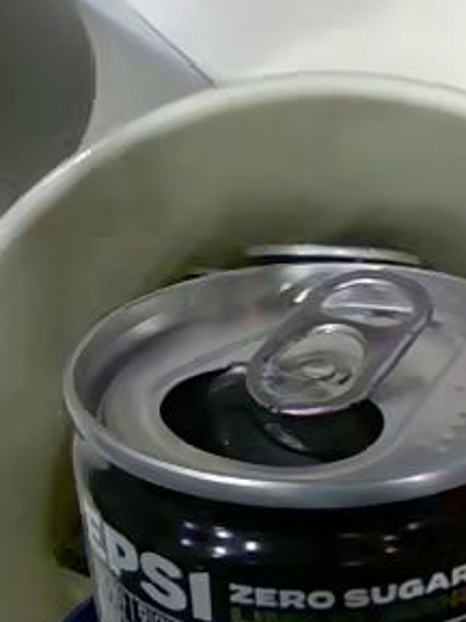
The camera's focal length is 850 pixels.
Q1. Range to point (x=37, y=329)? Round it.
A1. about 24 centimeters

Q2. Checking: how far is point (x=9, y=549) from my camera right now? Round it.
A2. about 24 centimeters

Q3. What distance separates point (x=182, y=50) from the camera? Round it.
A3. about 45 centimeters

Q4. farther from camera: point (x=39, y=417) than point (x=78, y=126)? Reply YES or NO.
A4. NO

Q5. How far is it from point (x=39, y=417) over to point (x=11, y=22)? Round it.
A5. about 15 centimeters

